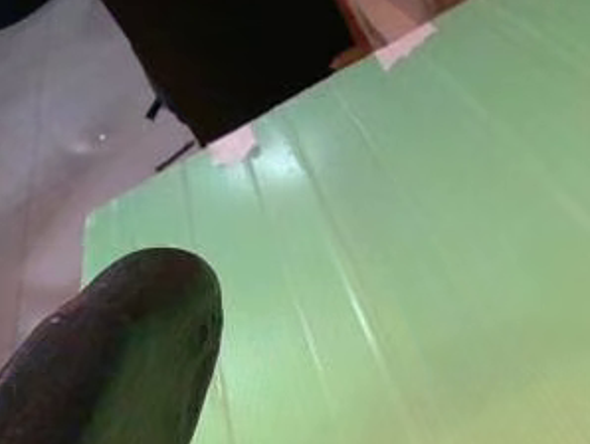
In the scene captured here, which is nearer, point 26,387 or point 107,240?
point 26,387

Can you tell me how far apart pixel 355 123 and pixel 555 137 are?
14.8cm

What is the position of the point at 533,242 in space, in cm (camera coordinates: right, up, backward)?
(10.4, -0.9, -34.1)

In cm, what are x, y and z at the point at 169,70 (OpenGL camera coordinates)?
(-15.0, 18.4, -100.2)

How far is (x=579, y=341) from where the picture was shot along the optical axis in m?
0.288

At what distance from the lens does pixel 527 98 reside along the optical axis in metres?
0.433

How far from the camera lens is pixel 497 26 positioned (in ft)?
1.688

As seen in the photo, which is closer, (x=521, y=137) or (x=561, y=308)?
(x=561, y=308)

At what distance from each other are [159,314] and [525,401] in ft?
0.739

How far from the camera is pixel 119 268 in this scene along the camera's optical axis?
89 mm

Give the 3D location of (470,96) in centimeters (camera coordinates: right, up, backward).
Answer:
(10.3, 7.4, -46.5)

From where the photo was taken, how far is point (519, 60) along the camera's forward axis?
0.467 metres

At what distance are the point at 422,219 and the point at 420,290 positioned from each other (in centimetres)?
5.2

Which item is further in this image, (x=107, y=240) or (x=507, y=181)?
(x=107, y=240)

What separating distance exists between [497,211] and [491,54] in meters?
0.157

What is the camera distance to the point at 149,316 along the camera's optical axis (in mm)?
81

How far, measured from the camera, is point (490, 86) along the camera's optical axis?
462 millimetres

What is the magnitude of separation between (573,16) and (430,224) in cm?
18.9

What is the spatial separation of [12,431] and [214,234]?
41.8cm

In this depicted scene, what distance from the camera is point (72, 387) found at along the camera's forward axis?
70 mm

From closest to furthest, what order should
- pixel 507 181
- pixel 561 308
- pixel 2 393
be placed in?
pixel 2 393
pixel 561 308
pixel 507 181

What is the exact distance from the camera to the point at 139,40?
0.977 metres

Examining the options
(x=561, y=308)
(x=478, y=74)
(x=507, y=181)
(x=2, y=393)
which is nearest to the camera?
(x=2, y=393)
